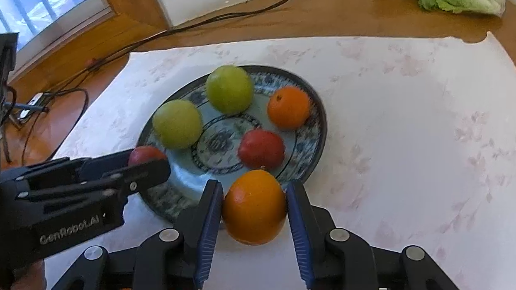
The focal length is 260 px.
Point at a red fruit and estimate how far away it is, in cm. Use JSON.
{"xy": [261, 147], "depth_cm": 17.8}
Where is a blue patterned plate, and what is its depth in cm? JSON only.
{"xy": [210, 158], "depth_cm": 21.7}
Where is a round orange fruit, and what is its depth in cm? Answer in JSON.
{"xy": [254, 203], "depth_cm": 10.5}
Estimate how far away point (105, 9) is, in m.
0.49
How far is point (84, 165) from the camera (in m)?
0.16
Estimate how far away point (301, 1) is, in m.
0.42
